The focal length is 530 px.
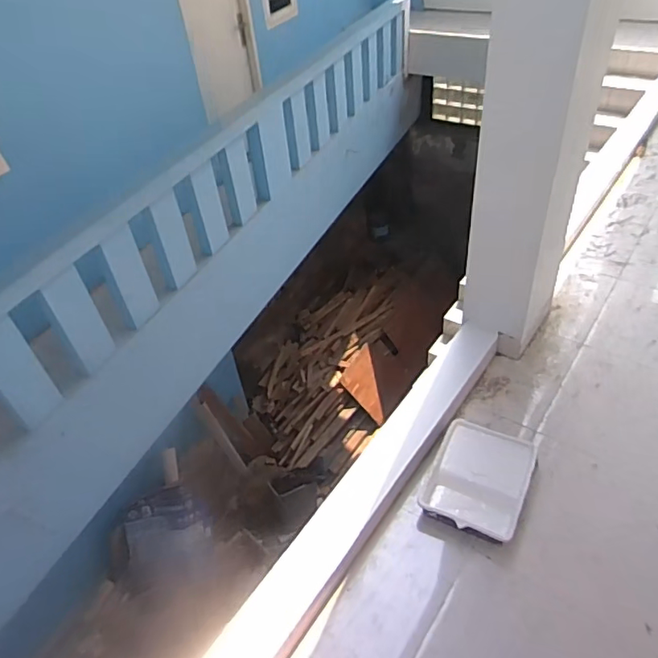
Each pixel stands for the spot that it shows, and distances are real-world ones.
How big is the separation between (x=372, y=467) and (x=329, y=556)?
0.979ft

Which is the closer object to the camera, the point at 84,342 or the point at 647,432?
the point at 647,432

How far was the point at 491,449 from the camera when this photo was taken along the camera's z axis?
1.66 m

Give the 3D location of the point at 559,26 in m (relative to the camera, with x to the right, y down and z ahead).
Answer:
(0.558, -0.733, 1.288)

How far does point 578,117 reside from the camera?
151.8 cm

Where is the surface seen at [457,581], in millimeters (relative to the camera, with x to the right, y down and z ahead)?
(359, 709, 1492)

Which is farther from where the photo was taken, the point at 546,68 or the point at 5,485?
the point at 5,485

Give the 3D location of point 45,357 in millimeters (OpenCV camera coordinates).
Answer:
(-1287, 130, 2418)

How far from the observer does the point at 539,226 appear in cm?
162.6

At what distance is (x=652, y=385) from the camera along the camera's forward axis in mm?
1760

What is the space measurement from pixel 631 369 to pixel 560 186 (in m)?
0.72

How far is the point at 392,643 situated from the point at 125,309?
6.753 ft

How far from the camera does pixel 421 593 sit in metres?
1.48

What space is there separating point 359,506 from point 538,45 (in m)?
1.34

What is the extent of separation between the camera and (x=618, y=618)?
4.394 feet

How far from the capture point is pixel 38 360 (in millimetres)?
2373

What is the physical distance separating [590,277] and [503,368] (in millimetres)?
694

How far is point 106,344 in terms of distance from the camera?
8.955ft

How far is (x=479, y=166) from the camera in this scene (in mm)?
1660

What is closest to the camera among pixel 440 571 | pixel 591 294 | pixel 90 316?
pixel 440 571

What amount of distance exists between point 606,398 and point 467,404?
455 mm

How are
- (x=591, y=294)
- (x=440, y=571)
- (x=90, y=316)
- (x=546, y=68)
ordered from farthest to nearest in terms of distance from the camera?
(x=90, y=316) → (x=591, y=294) → (x=440, y=571) → (x=546, y=68)

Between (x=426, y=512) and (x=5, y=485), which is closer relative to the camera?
(x=426, y=512)
